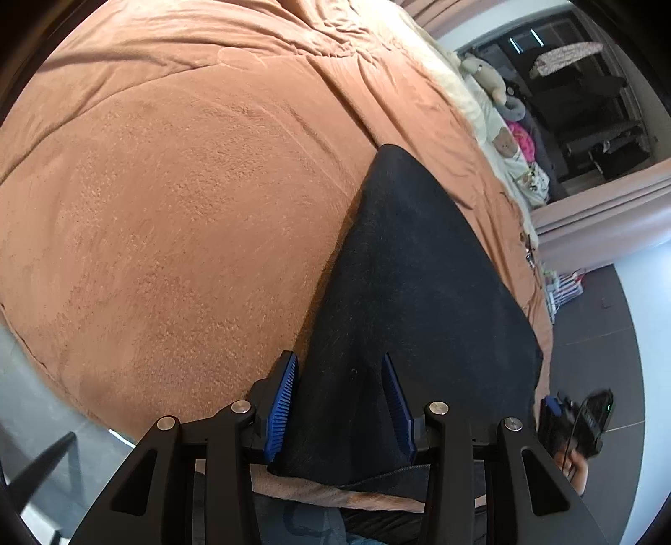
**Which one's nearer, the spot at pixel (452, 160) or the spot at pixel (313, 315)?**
spot at pixel (313, 315)

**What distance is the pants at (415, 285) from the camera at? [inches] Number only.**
7.4

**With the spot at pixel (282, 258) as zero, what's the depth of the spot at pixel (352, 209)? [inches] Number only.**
2.1

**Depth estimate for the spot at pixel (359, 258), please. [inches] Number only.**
6.2

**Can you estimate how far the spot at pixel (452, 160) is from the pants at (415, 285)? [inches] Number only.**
15.2

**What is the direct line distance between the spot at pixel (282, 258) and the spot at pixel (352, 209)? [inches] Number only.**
3.1

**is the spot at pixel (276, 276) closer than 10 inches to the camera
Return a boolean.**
true

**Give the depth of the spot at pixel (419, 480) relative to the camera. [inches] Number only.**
5.1

